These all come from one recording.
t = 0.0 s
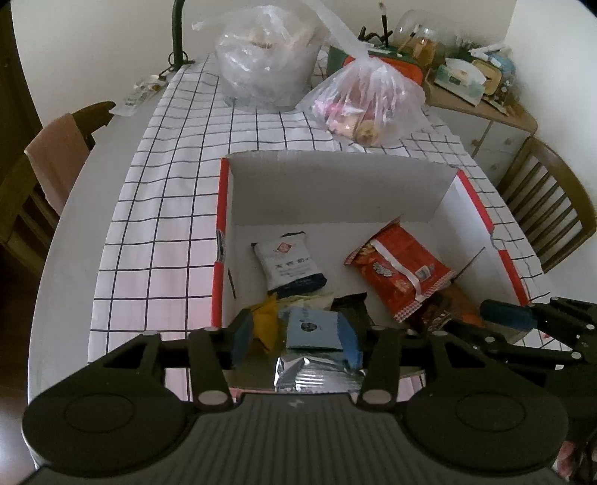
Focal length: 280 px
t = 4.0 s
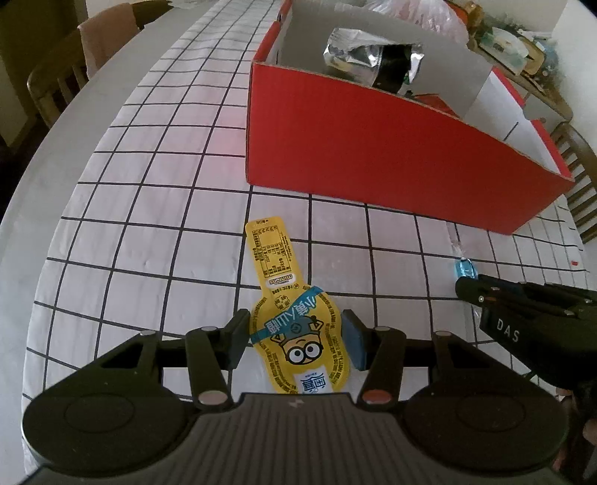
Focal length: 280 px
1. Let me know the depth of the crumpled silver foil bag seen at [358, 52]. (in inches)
4.2
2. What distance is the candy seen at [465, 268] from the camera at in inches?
8.0
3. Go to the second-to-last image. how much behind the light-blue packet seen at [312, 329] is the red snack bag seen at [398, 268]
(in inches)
3.7
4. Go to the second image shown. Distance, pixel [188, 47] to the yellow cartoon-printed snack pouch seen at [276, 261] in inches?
14.7
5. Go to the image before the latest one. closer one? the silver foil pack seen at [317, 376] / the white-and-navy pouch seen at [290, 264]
silver foil pack
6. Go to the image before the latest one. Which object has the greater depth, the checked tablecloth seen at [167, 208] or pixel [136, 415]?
checked tablecloth seen at [167, 208]
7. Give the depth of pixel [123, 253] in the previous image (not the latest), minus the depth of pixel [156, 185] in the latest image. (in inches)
3.8
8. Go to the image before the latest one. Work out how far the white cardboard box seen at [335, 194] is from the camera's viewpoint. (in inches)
12.4
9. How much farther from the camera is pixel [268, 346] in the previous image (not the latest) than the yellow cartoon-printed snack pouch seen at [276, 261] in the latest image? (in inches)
2.2
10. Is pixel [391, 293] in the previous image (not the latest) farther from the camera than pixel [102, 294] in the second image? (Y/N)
Y
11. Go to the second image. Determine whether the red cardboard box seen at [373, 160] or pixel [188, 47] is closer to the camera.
red cardboard box seen at [373, 160]
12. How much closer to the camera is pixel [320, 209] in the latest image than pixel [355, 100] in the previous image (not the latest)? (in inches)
8.1
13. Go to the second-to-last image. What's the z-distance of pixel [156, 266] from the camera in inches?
11.7
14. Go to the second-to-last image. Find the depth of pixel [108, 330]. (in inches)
9.7
